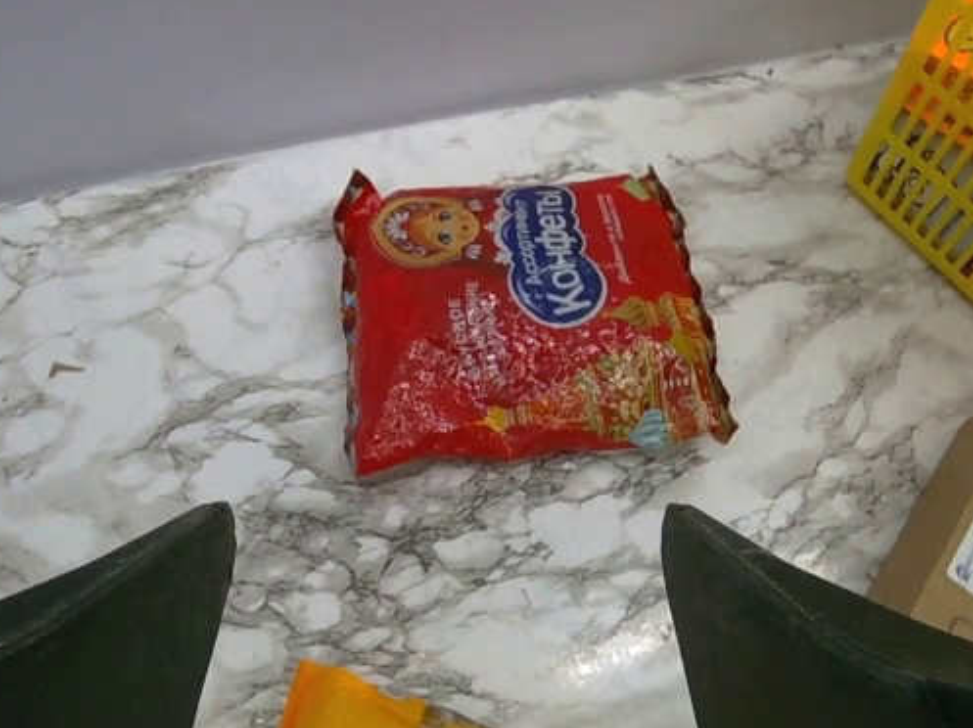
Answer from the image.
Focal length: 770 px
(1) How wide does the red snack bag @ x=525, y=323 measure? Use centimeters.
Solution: I'd estimate 23.1 centimeters.
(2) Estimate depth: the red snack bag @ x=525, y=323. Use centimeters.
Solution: Maybe 46.2 centimeters.
